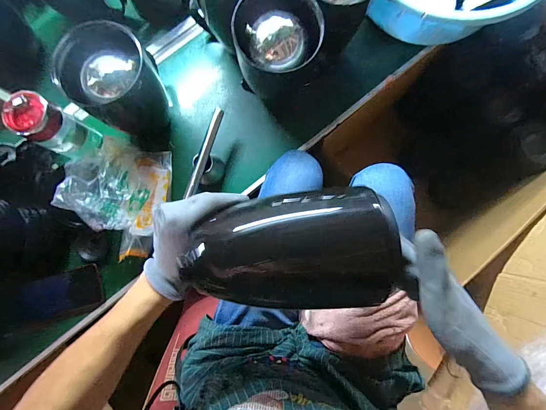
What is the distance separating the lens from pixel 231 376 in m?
0.424

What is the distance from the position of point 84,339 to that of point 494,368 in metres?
0.391

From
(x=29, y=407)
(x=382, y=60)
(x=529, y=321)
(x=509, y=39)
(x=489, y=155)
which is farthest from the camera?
(x=489, y=155)

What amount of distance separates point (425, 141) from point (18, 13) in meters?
1.052

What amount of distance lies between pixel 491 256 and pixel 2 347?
976mm

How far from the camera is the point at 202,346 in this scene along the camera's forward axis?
468 millimetres

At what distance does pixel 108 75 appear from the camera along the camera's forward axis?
1.446 ft

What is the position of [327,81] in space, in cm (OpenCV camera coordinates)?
(11.1, -25.0, 59.6)

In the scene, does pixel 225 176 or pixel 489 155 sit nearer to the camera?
pixel 225 176

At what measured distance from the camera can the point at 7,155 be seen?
0.593 m

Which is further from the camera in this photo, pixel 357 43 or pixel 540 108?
pixel 540 108

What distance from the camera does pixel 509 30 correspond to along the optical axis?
28.03 inches

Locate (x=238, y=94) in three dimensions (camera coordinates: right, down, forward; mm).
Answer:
(-71, -228, 607)

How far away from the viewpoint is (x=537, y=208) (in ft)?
2.049

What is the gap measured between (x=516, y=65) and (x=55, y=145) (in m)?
1.018

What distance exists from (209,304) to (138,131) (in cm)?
38.7

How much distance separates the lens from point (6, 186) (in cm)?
59.5

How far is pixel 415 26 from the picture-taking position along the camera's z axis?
0.530m

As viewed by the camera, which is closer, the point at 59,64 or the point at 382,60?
the point at 59,64

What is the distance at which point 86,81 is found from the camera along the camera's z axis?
441mm

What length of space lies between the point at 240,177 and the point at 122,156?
8.43 inches

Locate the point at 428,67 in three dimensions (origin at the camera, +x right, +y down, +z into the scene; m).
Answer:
(0.455, -0.401, 0.857)

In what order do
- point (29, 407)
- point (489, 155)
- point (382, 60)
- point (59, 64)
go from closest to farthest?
point (29, 407) < point (59, 64) < point (382, 60) < point (489, 155)
